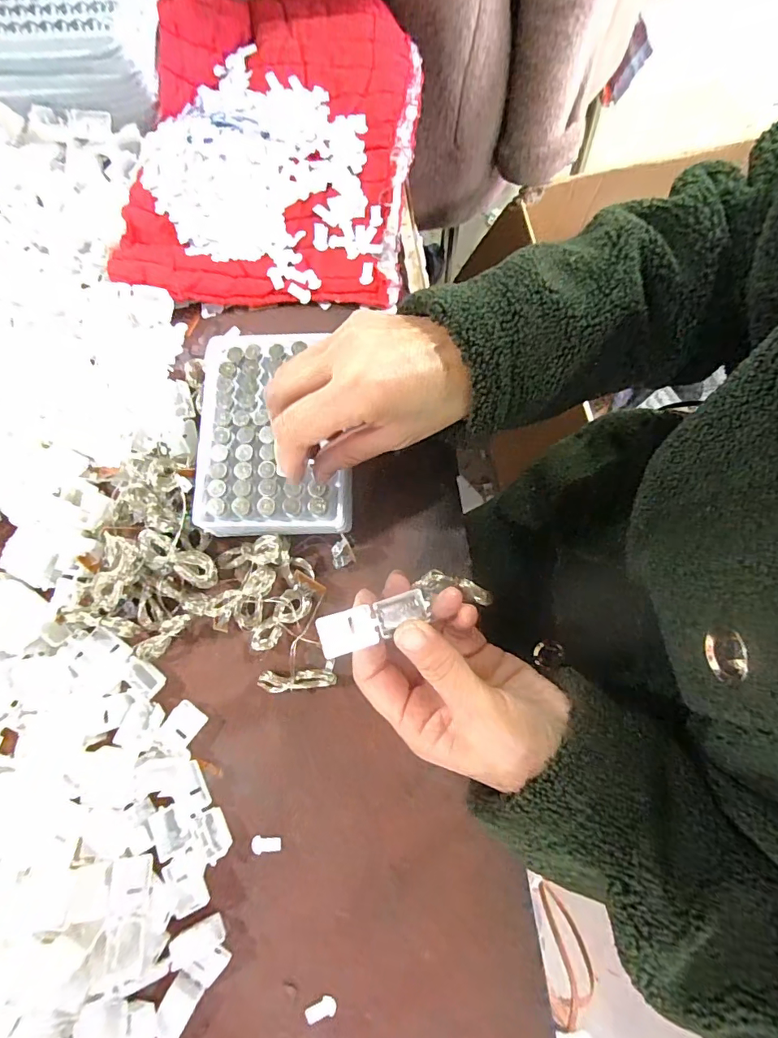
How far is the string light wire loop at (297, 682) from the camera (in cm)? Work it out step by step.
Endpoints: (257, 683), (337, 677)
Actual size ≈ 5.0 cm
Apparent size = √((337 - 257)² + (683 - 677)²) = 80 px
Focal length ≈ 470 px
Depth = focal length · actual size / apparent size = 470 · 5.0 / 80 = 29.4 cm
